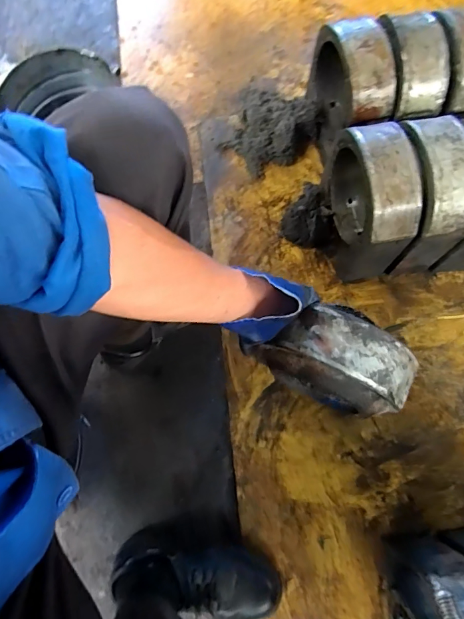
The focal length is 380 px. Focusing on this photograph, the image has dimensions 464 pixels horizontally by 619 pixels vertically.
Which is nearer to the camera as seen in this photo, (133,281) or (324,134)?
(133,281)

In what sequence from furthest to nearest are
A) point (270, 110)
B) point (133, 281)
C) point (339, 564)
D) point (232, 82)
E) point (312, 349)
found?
point (232, 82) > point (270, 110) > point (339, 564) > point (312, 349) > point (133, 281)

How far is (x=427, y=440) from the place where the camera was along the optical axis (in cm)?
71.4

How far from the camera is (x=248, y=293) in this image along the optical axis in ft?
1.455

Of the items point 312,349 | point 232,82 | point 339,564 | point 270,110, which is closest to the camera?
point 312,349

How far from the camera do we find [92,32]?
1.066 meters

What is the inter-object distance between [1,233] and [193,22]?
3.726 feet

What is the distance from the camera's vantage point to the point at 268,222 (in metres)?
0.857

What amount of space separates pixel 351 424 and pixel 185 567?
0.371 m

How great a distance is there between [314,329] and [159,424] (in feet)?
1.250

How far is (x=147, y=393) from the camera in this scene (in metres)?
0.759

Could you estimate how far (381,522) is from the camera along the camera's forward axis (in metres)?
0.675

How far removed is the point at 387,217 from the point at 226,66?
680 millimetres

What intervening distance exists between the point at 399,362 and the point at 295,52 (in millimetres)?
907

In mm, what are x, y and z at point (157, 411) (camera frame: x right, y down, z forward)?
(-146, 198, 749)

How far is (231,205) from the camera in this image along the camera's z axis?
87.4 centimetres

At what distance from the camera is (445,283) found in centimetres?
80.7

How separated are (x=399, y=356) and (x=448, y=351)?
0.309 m

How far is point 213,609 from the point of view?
0.606 meters

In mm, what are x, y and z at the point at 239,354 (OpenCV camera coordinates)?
(15, 89, 760)

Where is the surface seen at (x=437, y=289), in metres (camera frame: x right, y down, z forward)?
(0.429, -0.041, 0.803)

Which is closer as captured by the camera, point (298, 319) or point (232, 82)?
point (298, 319)

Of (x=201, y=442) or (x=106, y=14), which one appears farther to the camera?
(x=106, y=14)
